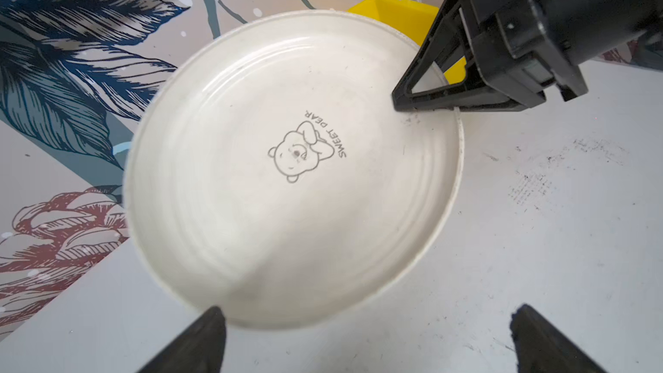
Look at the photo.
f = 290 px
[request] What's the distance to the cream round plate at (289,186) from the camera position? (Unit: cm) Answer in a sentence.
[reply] The cream round plate lies at roughly 18.7cm from the camera.
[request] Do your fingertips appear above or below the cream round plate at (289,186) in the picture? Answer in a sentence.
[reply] The fingertips appear below the cream round plate at (289,186) in the picture.
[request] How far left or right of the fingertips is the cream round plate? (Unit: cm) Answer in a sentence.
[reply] The left-right offset of the cream round plate with respect to the end effector is 4.8cm left.
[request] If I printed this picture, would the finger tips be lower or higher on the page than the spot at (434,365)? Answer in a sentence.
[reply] The finger tips are higher in the picture.
